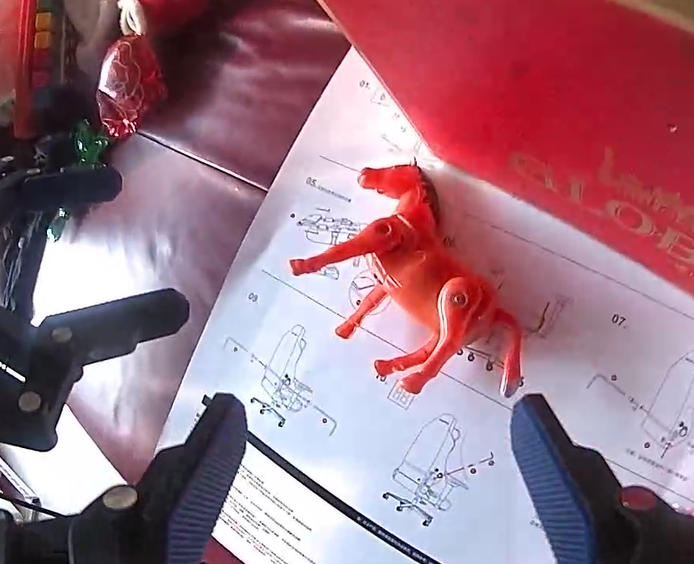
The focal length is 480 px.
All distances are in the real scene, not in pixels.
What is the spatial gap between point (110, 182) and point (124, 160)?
0.494 metres

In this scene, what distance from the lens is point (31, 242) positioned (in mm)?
663

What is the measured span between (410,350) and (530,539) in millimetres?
165

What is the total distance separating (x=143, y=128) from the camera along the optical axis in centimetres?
58.6

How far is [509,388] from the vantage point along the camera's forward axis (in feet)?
1.003

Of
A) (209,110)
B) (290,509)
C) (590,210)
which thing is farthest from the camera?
(209,110)

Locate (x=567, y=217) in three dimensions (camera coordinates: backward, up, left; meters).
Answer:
(-0.305, 0.044, -0.150)

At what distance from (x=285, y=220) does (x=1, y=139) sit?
0.683m

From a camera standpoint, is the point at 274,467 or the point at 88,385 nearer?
the point at 274,467

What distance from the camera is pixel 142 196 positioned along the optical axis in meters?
0.549

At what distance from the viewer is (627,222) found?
236 millimetres

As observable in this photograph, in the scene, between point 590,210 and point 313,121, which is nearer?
point 590,210

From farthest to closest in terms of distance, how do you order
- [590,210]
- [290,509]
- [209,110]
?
[209,110] > [290,509] > [590,210]

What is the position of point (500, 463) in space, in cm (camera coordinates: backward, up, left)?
(-30.4, -12.5, -10.4)

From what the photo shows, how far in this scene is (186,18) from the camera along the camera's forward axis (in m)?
0.571

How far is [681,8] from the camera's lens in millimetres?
82

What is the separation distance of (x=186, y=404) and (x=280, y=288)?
15.3 cm

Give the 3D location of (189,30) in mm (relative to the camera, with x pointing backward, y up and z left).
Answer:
(-593, 353, 228)

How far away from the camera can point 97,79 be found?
0.639 m

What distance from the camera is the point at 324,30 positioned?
0.463 m

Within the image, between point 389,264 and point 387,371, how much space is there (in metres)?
0.076

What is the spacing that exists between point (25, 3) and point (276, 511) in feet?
2.637

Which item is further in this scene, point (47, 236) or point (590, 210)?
point (47, 236)
